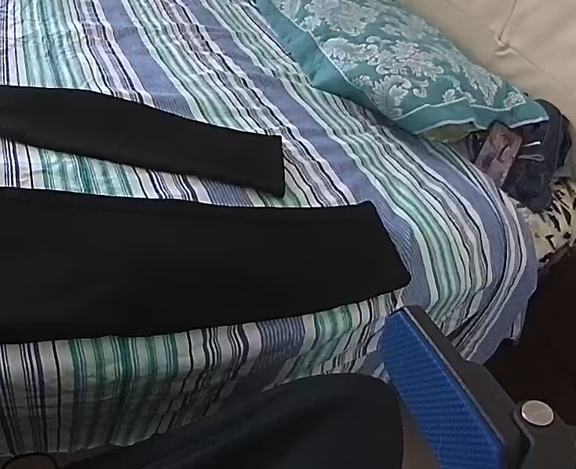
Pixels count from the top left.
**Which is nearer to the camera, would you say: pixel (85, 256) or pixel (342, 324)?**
pixel (85, 256)

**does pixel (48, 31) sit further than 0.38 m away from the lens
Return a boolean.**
true

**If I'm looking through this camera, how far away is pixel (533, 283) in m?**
approximately 0.759 m

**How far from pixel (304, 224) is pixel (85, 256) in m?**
approximately 0.255 m

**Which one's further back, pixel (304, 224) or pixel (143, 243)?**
pixel (304, 224)

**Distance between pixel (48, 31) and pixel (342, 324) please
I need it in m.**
approximately 0.716 m

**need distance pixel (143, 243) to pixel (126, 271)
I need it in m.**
approximately 0.041 m

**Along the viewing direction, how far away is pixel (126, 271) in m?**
approximately 0.440 m

